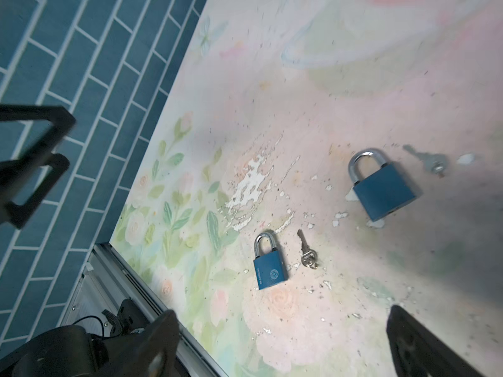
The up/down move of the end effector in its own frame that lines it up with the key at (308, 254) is 80 mm down.
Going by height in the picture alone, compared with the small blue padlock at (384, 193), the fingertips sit lower.
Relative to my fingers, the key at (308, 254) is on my right.
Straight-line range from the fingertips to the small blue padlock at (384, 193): 165 mm.
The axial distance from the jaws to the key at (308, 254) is 132 mm.
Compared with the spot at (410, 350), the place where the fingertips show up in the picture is higher.
